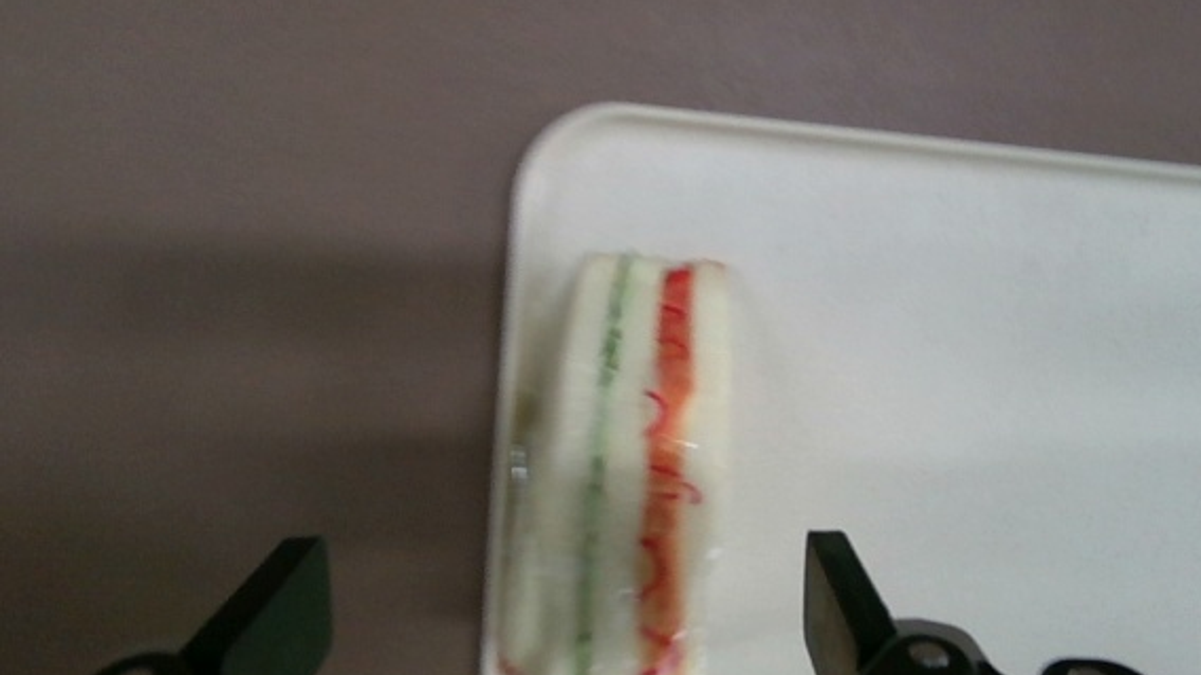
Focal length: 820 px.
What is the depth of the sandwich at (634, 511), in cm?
21.7
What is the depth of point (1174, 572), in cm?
32.2
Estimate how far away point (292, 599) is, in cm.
13.0
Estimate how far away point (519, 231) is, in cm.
27.4
